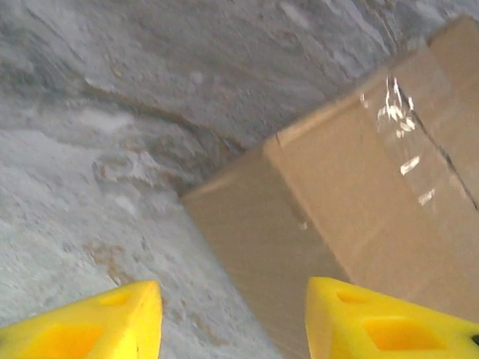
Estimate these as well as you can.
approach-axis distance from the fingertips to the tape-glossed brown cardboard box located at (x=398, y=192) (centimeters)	6.4
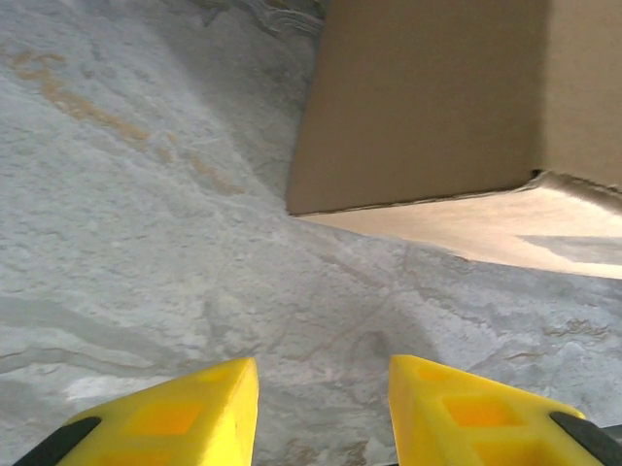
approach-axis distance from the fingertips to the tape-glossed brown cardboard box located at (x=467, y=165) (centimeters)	1.3
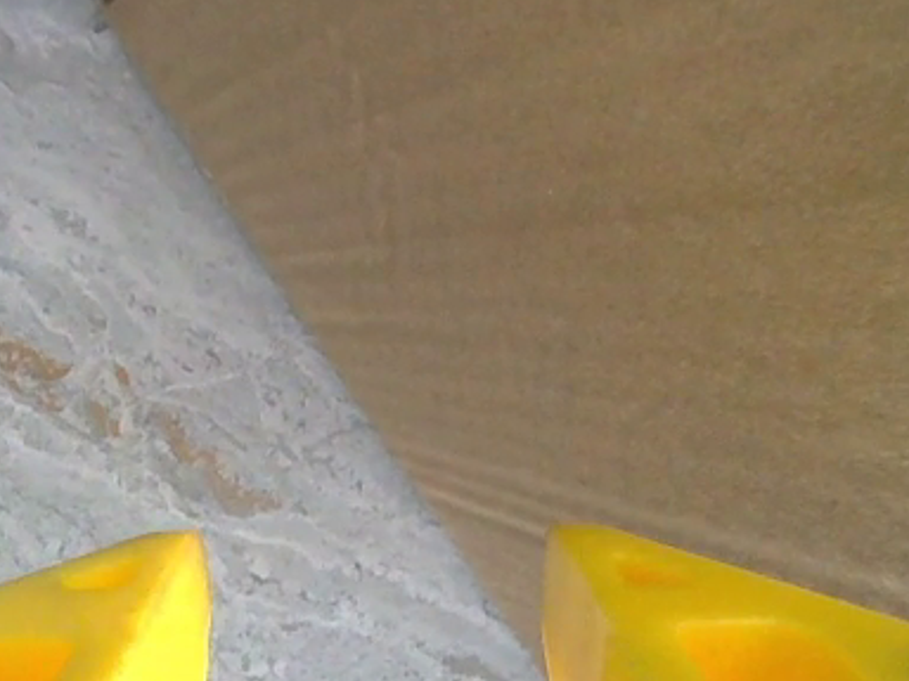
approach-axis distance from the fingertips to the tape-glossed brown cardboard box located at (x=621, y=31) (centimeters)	1.2
